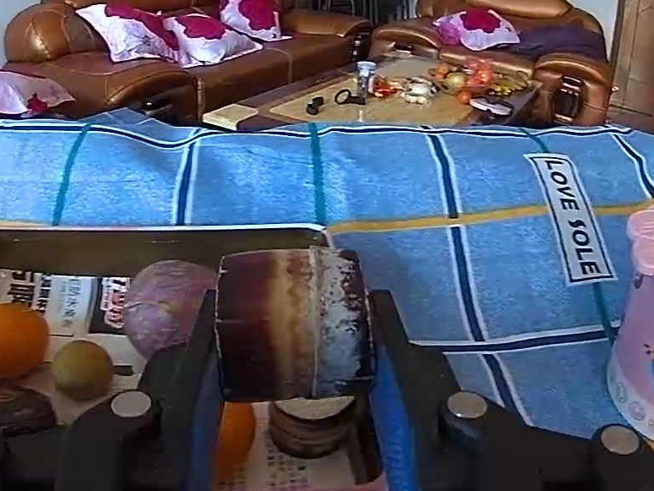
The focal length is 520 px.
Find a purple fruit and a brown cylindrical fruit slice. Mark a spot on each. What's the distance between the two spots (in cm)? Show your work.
Purple fruit: pixel (160, 308), depth ~ 20.2 cm
Brown cylindrical fruit slice: pixel (291, 322), depth ~ 9.8 cm
Offset across the image ~ 5.9 cm
Depth offset = 20.2 - 9.8 = 10.4 cm
Straight-line distance = sqrt(offset across the image**2 + depth offset**2) = sqrt(5.9**2 + 10.4**2) = 12.0 cm
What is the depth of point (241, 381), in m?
0.098
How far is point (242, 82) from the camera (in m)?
2.417
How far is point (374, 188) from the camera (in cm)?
30.5
